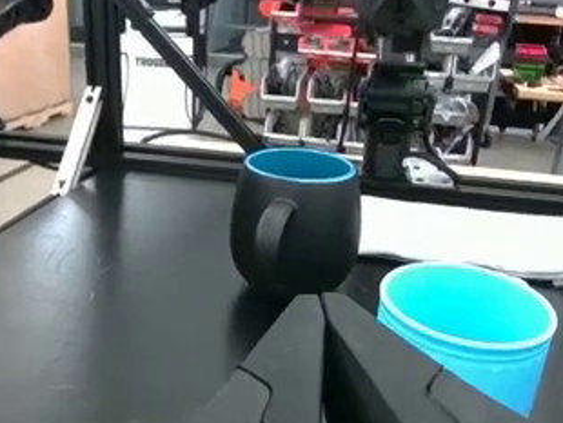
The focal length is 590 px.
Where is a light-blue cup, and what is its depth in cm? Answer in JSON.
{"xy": [465, 311], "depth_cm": 33.6}
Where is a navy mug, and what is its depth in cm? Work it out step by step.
Position in the image: (296, 198)
Edges: (231, 220), (360, 220)
Apparent size = 360 − 231 = 129 px
True size ≈ 9.8 cm
Depth = focal length × true size / apparent size = 590 × 9.8 / 129 = 44.8 cm
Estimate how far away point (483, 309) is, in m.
0.331
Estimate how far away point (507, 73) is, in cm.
247.4
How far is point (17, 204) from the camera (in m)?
3.016
